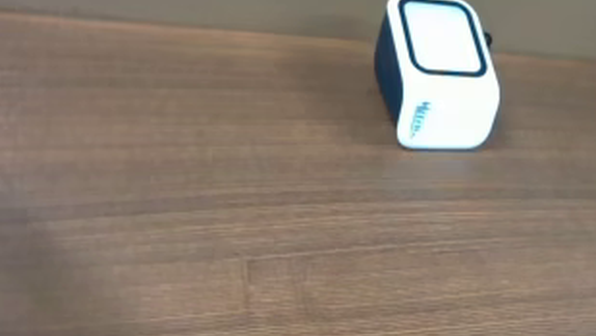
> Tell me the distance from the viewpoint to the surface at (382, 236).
~45.4 centimetres
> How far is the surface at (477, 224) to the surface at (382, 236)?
~8.1 centimetres
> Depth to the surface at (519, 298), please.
~42.7 centimetres
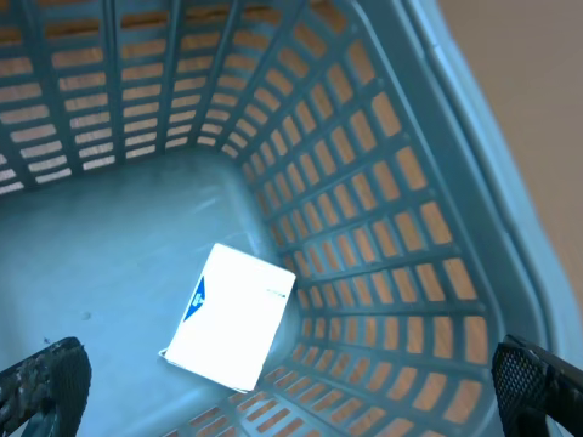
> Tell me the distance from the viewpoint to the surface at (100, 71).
~23.2 centimetres
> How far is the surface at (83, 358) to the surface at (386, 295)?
~22.3 centimetres
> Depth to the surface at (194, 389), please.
~34.1 centimetres
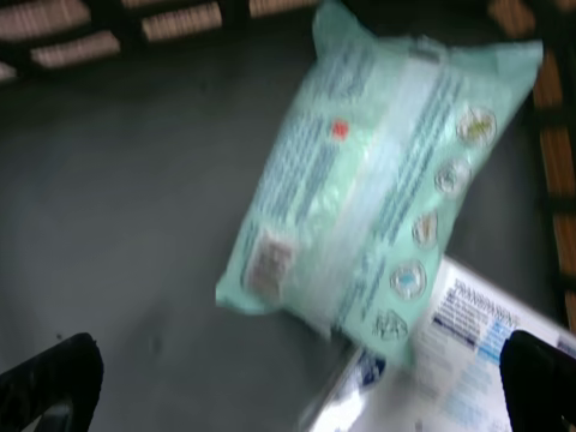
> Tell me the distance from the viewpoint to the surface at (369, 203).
~13.3 centimetres
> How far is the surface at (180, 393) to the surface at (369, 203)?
~11.8 centimetres
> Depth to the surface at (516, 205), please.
~16.3 centimetres
